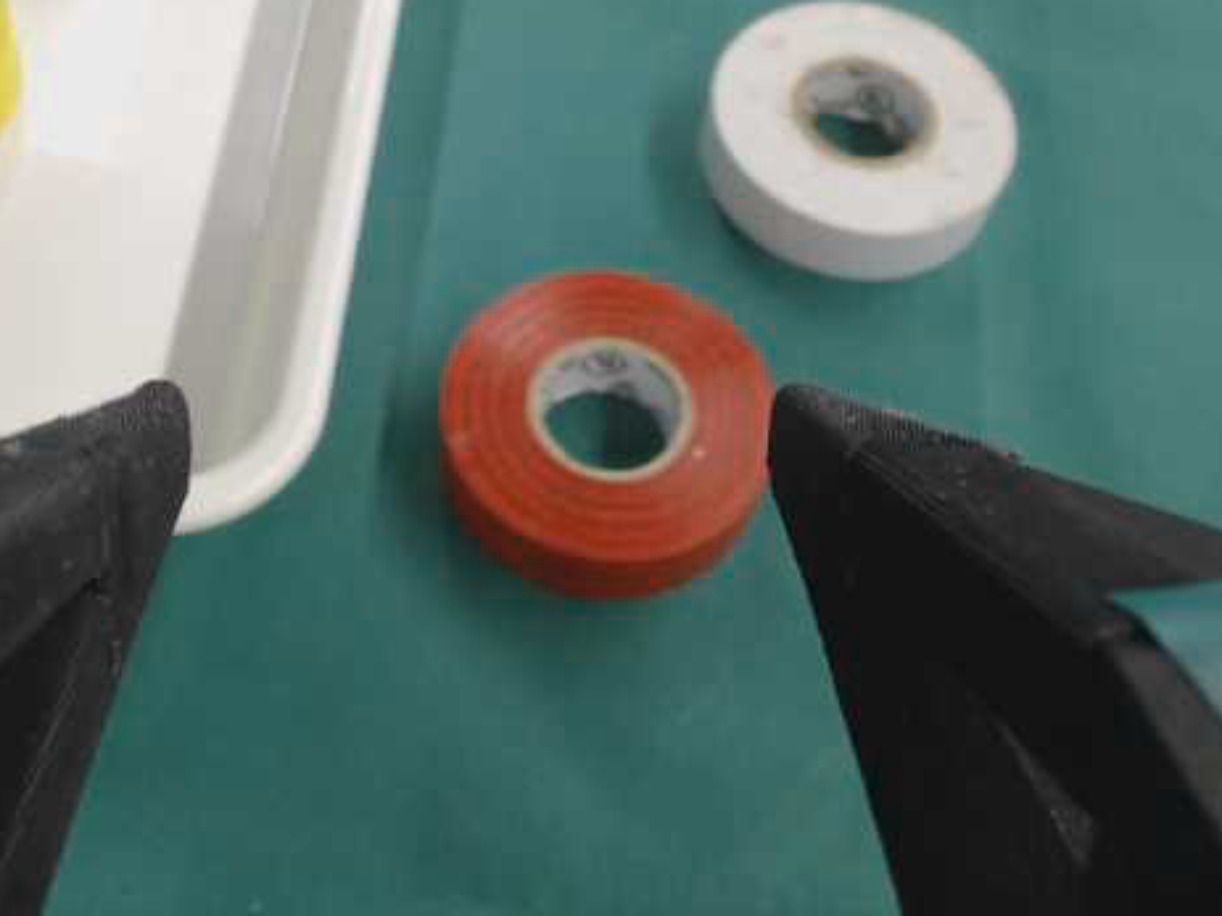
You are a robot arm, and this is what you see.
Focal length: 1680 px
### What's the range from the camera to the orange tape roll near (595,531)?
345 mm

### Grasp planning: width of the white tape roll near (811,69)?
74 mm

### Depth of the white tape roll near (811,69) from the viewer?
422 mm

